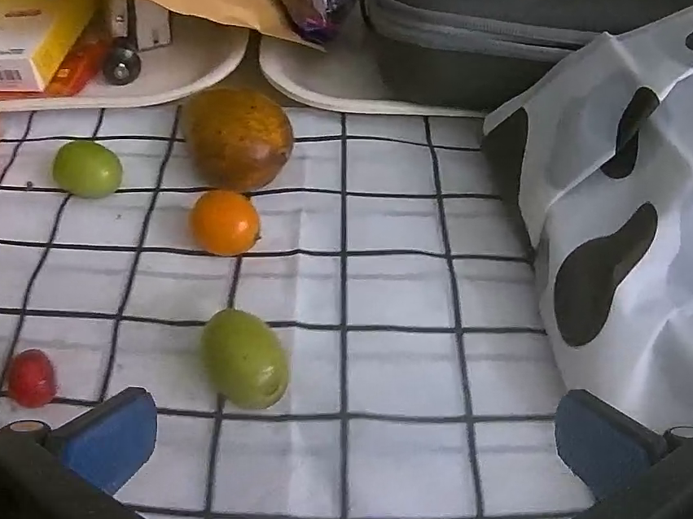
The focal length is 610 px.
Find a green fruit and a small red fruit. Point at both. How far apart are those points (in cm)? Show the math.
Green fruit: pixel (245, 361), depth ≈ 20.6 cm
Small red fruit: pixel (32, 383), depth ≈ 19.9 cm
Offset in the image plane ≈ 8.3 cm
Depth offset = 20.6 - 19.9 = 0.7 cm
Distance = sqrt(offset in the image plane^2 + depth offset^2) = sqrt(8.3^2 + 0.7^2) = 8.3 cm
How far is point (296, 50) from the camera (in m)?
0.356
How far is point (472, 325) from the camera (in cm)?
24.6
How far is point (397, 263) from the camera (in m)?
0.266
